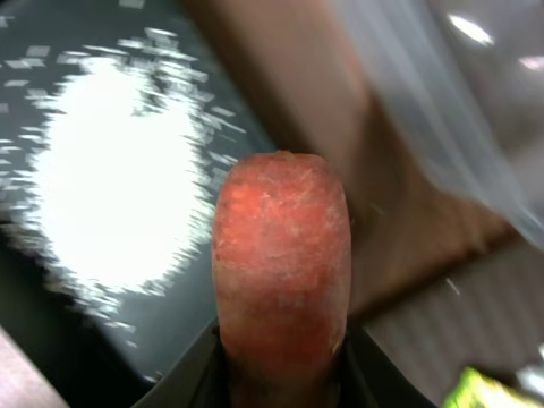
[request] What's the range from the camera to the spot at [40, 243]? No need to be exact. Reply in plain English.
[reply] Along the camera's viewing axis, the spot at [40, 243] is 24 centimeters out.
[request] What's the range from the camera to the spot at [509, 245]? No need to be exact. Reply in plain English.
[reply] Along the camera's viewing axis, the spot at [509, 245] is 26 centimeters out.
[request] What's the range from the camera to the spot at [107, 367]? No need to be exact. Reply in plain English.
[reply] Along the camera's viewing axis, the spot at [107, 367] is 25 centimeters out.
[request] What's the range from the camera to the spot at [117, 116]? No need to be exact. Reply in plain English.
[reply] Along the camera's viewing axis, the spot at [117, 116] is 23 centimeters out.
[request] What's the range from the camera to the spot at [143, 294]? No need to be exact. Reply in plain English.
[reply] Along the camera's viewing axis, the spot at [143, 294] is 25 centimeters out.
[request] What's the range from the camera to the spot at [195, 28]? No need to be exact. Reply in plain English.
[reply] Along the camera's viewing axis, the spot at [195, 28] is 23 centimeters out.
